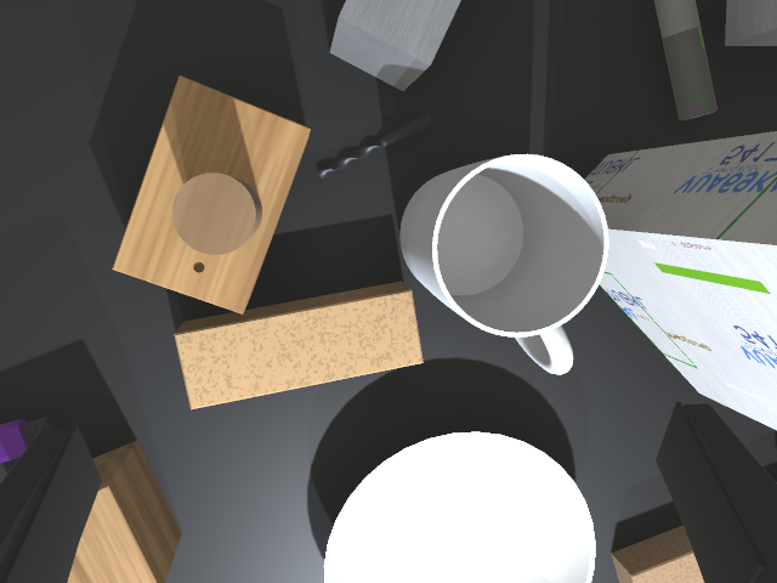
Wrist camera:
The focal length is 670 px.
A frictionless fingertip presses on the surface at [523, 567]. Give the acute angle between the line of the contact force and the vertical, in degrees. 28
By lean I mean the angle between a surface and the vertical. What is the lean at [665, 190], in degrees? 0
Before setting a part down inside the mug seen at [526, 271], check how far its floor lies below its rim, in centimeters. 8.8
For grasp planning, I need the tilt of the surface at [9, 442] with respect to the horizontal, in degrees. 0
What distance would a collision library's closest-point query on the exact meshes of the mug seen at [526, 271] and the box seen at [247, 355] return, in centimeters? 0.6
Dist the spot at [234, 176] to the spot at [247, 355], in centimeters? 8.2
